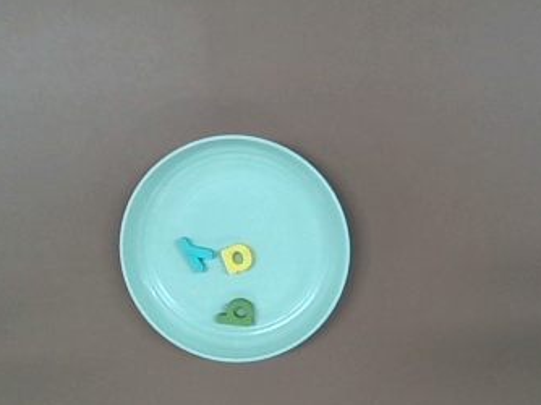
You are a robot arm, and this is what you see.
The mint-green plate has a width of 19.8 centimeters.
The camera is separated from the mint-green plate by 55.1 centimeters.
